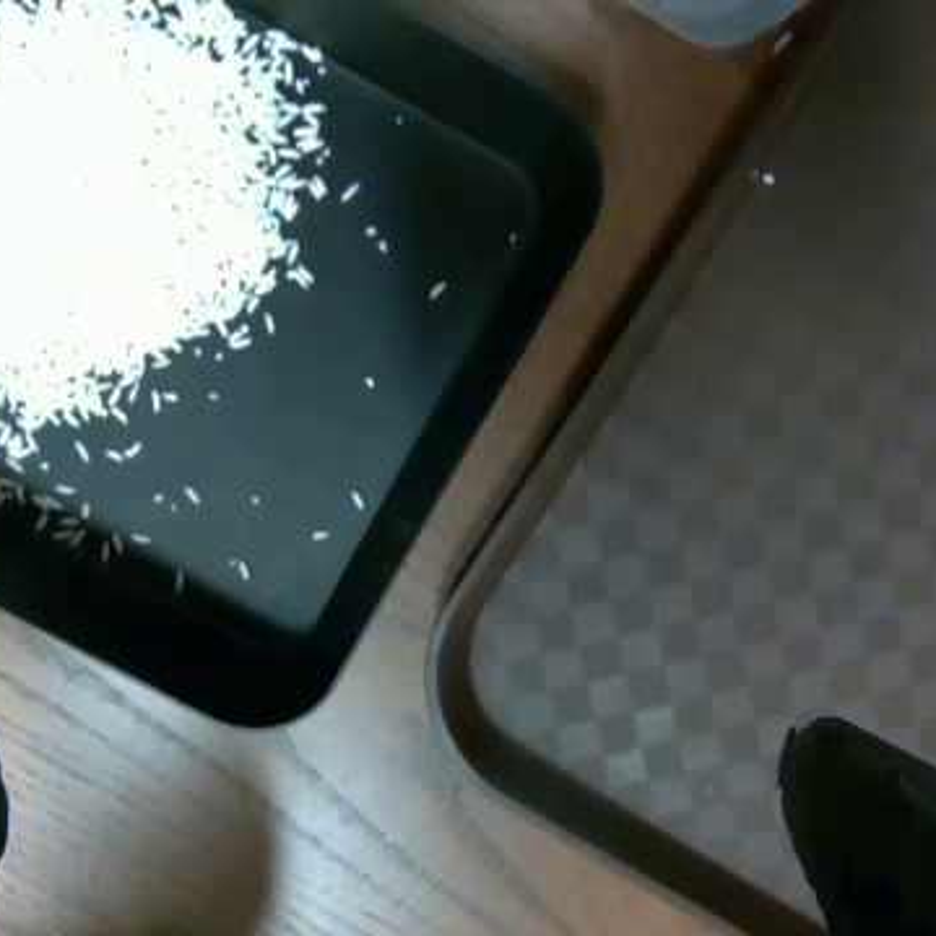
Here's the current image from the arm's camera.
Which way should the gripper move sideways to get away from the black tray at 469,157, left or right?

left

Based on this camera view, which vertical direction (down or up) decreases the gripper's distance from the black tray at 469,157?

up

